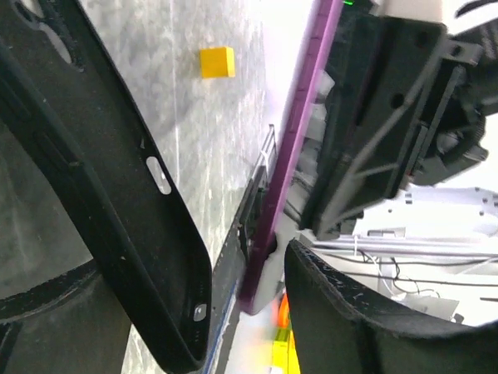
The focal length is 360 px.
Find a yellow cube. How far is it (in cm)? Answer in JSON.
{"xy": [217, 60], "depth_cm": 31.7}
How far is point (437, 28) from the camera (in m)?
0.18
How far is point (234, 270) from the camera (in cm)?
42.8
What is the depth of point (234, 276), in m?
0.42
